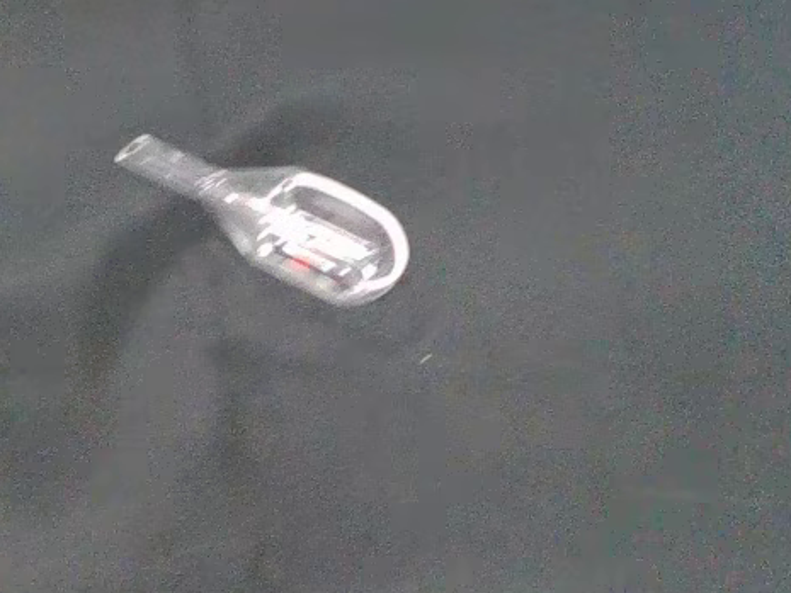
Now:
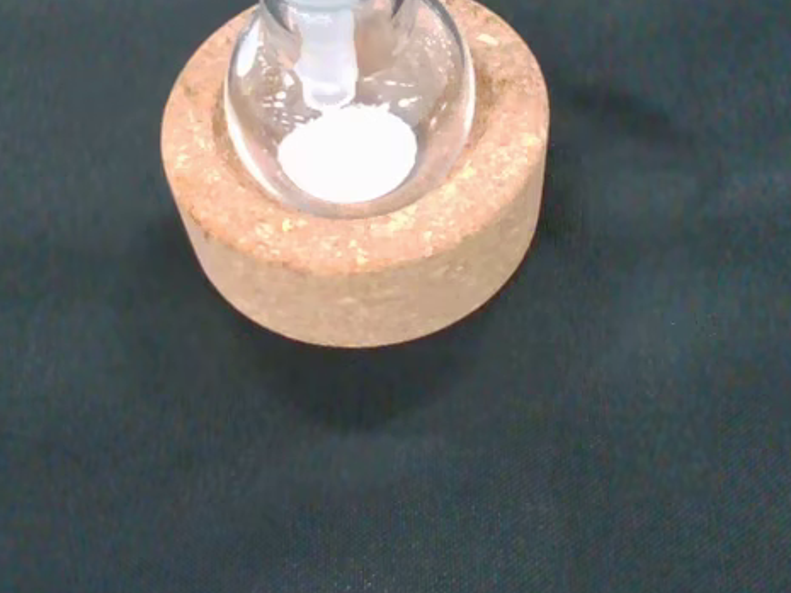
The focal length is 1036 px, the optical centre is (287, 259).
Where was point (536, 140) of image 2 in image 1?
out of view
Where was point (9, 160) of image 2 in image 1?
out of view
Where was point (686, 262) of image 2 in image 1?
out of view
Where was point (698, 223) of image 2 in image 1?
out of view
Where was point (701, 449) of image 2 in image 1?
out of view
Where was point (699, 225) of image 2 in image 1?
out of view
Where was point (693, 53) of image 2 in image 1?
out of view
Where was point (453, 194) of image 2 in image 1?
out of view
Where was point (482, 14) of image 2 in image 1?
out of view
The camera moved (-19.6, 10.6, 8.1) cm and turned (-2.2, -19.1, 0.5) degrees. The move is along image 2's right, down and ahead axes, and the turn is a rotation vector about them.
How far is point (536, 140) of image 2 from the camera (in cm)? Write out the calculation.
Same point in image 1: out of view, so can't triangulate
Depth: about 19.6 cm
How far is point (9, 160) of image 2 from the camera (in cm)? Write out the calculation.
Same point in image 1: out of view, so can't triangulate
Depth: about 24.9 cm
